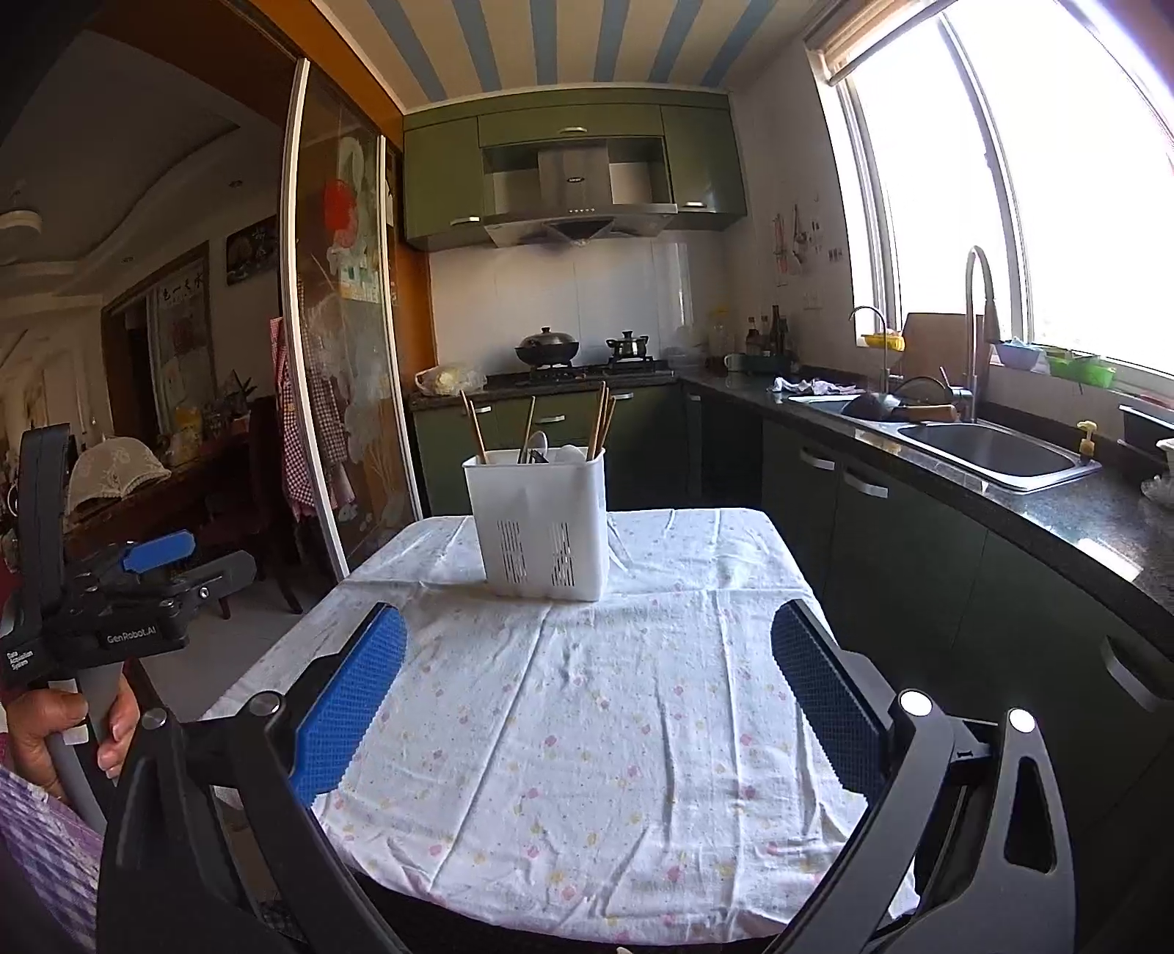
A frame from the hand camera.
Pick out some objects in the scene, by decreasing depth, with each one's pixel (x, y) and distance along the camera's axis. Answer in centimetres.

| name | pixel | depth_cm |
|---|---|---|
| black cooking pot | [629, 346] | 218.2 |
| black cooking pot | [547, 347] | 210.0 |
| range hood | [577, 204] | 194.3 |
| checkered apron | [332, 438] | 131.3 |
| wooden cutting board | [933, 341] | 97.3 |
| black cooking pot | [870, 405] | 94.0 |
| white plastic container | [541, 528] | 46.0 |

